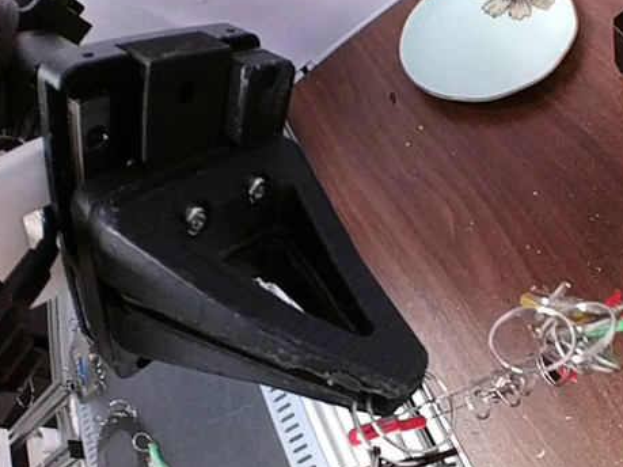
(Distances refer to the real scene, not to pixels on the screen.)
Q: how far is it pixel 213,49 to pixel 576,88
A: 38.0 centimeters.
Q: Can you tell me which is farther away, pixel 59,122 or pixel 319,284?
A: Pixel 319,284.
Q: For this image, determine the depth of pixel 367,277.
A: 11.5 centimeters.
